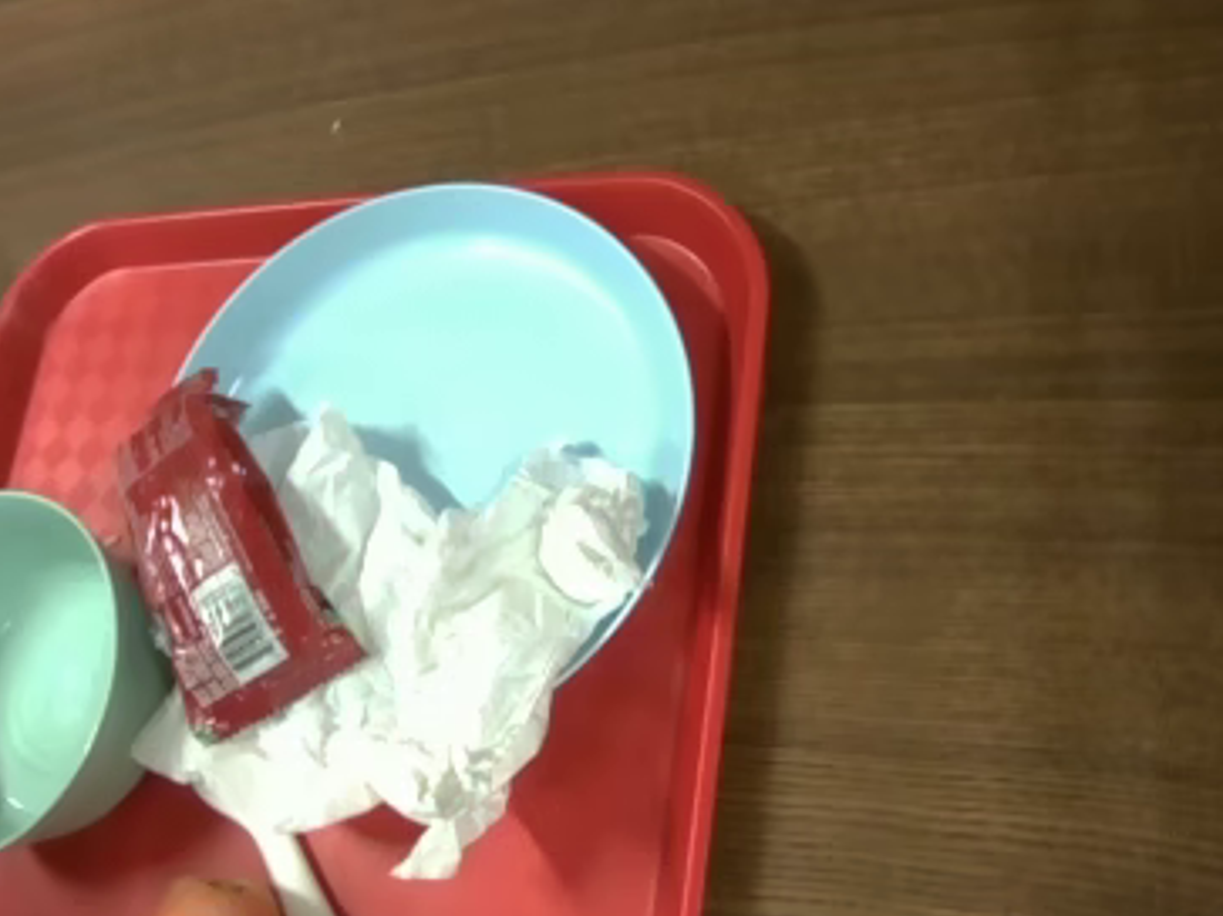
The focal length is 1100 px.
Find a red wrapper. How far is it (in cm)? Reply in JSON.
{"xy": [257, 641], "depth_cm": 31.6}
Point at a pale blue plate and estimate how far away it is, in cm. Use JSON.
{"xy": [453, 314], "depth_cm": 36.2}
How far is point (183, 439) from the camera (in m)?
0.335
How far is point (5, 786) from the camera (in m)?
0.384
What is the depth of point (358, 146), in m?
0.405
